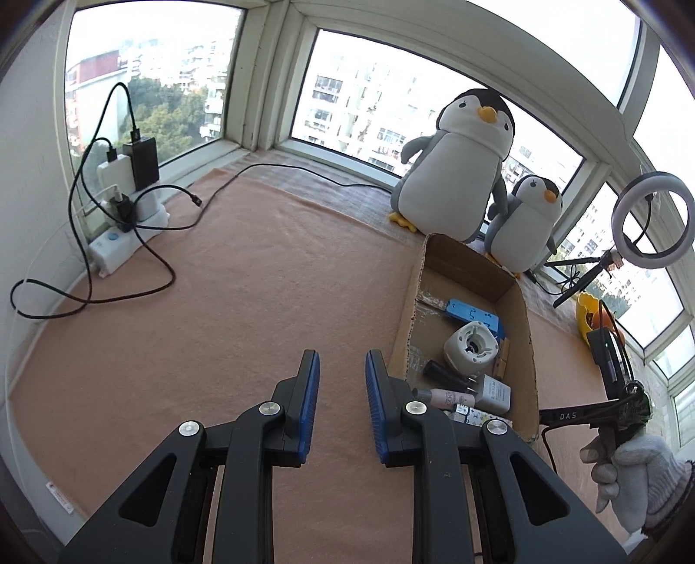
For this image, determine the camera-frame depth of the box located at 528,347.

Its depth is about 10.5 inches.

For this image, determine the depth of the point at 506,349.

Its depth is about 11.9 inches.

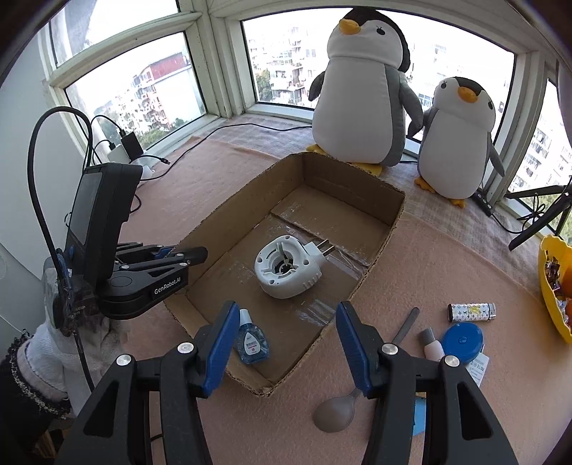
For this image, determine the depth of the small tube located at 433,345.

Its depth is about 6.8 inches.

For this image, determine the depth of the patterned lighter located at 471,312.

Its depth is about 7.3 inches.

